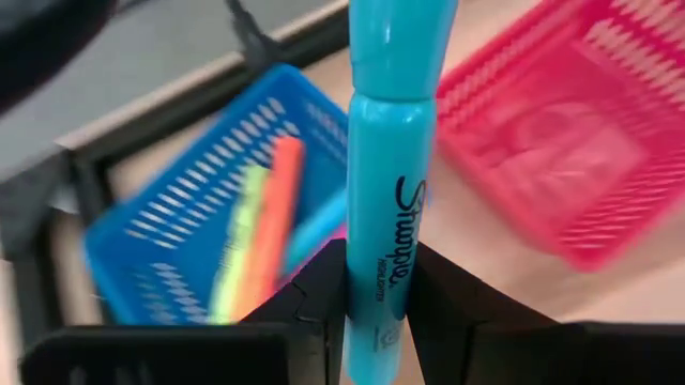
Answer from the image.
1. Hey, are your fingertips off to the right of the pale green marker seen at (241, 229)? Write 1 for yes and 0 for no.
1
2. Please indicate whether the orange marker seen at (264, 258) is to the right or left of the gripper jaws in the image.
left
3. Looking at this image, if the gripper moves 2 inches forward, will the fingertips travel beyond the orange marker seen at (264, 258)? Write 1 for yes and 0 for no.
0
